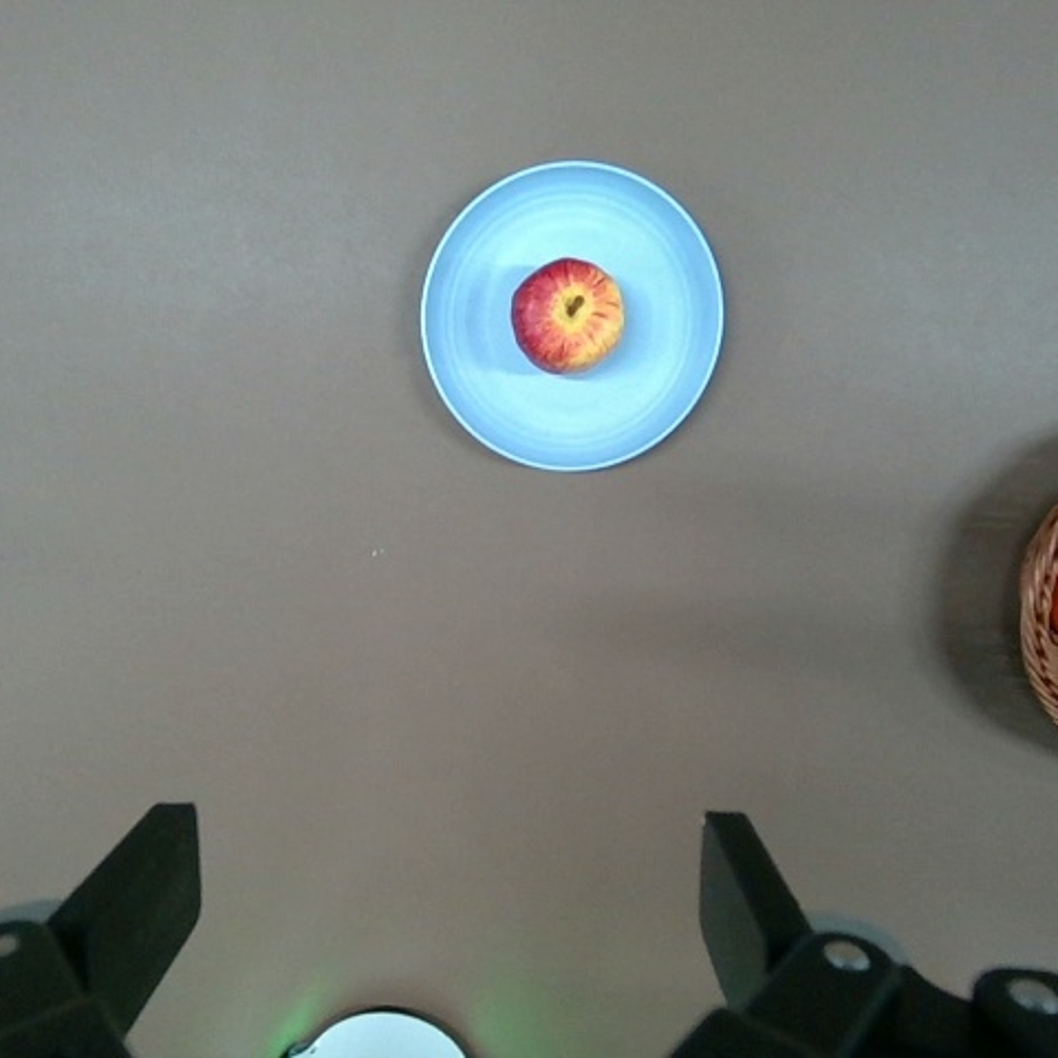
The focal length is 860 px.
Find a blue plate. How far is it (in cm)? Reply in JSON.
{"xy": [602, 214], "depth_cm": 56.0}
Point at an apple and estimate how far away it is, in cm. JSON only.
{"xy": [569, 309], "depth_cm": 51.4}
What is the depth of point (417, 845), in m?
0.67
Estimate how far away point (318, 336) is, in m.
0.59
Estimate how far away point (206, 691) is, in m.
0.65
